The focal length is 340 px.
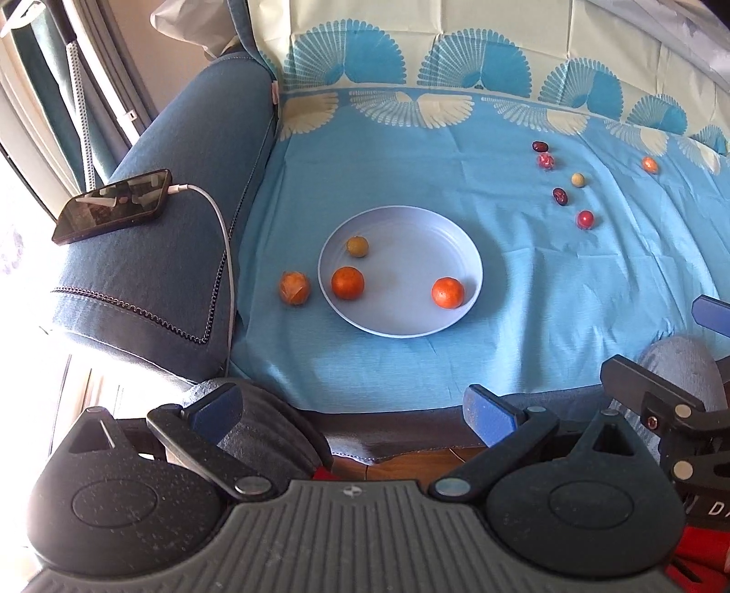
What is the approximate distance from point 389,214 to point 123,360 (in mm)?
367

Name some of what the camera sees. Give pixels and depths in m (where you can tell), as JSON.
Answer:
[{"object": "blue sofa armrest", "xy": [201, 144], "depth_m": 0.393}, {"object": "wrapped orange fruit", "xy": [294, 288], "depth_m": 0.384}, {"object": "phone", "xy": [112, 205], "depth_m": 0.295}, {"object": "white charging cable", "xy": [221, 220]}, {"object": "small yellow-green fruit", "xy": [357, 247], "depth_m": 0.420}, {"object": "pale blue plate", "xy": [402, 319], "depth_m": 0.380}]

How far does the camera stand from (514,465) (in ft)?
0.219

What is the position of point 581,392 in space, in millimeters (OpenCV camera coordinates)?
(265, 103, 325)

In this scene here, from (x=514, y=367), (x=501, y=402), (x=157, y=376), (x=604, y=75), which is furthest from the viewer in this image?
(x=604, y=75)

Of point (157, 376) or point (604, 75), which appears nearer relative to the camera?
point (157, 376)

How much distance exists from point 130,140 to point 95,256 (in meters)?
0.629

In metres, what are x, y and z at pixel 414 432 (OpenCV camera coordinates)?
(0.068, 0.147, 0.369)

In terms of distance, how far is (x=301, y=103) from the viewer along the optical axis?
63.8 cm

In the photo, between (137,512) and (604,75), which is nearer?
(137,512)

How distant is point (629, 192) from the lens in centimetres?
46.3

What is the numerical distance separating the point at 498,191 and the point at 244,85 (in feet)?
1.612

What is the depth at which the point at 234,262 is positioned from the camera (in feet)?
1.380

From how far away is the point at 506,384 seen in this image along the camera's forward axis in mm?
331

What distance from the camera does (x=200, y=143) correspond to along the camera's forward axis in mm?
392

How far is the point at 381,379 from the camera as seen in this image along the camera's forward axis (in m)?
0.357

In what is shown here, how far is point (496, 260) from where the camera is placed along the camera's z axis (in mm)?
416

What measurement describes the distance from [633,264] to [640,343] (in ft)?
0.456
